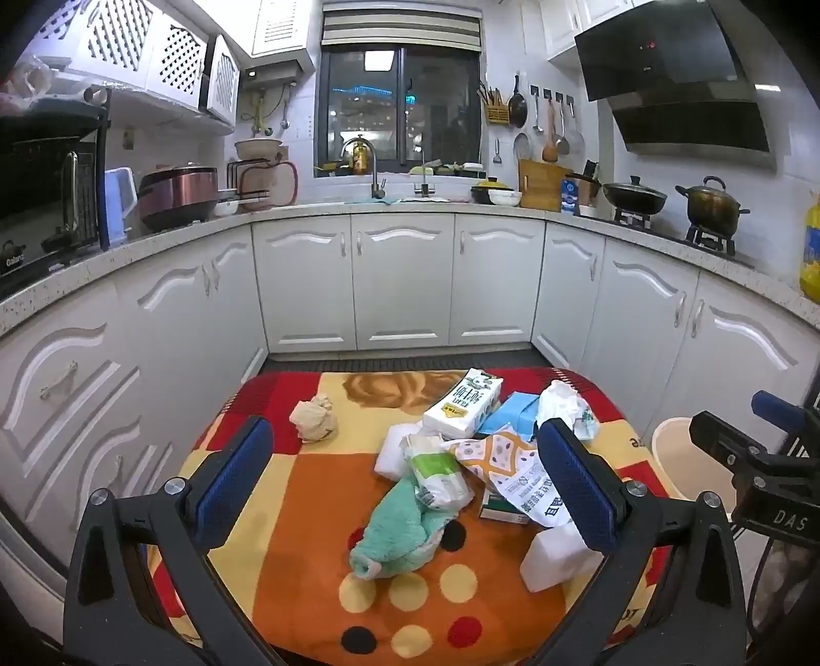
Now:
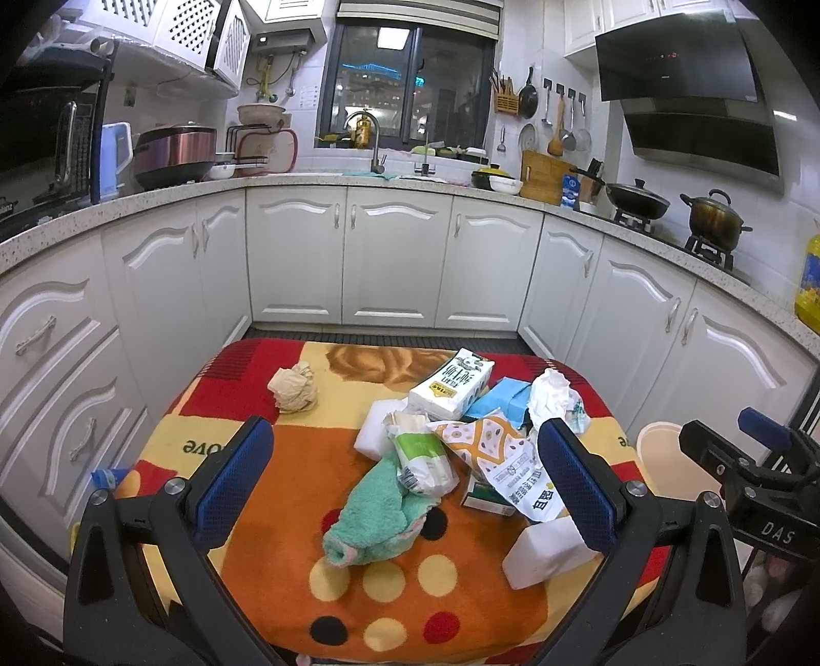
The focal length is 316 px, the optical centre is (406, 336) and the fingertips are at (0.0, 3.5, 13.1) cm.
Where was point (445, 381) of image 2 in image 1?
[456, 402]
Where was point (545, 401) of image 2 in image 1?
[553, 412]
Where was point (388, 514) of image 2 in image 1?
[409, 529]
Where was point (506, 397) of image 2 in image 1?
[516, 412]
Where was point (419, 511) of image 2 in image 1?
[438, 525]
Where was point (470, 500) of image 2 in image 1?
[486, 512]
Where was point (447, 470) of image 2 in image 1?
[462, 485]
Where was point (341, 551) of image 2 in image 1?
[366, 565]
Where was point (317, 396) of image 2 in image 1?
[337, 425]
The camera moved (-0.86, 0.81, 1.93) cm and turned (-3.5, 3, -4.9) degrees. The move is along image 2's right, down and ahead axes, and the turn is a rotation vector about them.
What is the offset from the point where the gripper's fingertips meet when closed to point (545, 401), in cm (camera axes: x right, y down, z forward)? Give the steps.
Same point in image 1: (553, 412)
Lens distortion: too large to triangulate
Depth by eye: about 29.4 cm
Right of the camera: about 14.2 cm
Down from the camera: about 6.7 cm
From the fingertips = (right, down, depth) - fingertips = (14.2, 6.7, 29.4) - (0.0, 3.5, 13.1) = (14.2, 3.2, 16.3) cm
If I closed now, would that point be between the fingertips? no
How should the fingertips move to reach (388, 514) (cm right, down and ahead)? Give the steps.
Same point in image 1: (409, 529)
Lens distortion: noticeable, but triangulation still works here
Corrected for the turn = (409, 529) rotated by (3.5, -3, 4.9) degrees = (377, 503)
Disparity in x = 377 - 388 = -11 px
Pixels from centre = 377 - 406 = -29 px
Depth = (focal length * move right - pixels from centre * move ahead) / disparity = (316 * (-0.86) - (-29) * 1.93) / (-11) = (-271.76 - (-55.97)) / (-11) = -215.79 / (-11) = 19.6 cm
Right of the camera: about -1.2 cm
Down from the camera: about 12.5 cm
From the fingertips = (right, down, depth) - fingertips = (-1.2, 12.5, 19.6) - (0.0, 3.5, 13.1) = (-1.2, 9.0, 6.5) cm
If I closed now, would that point be between the fingertips? no
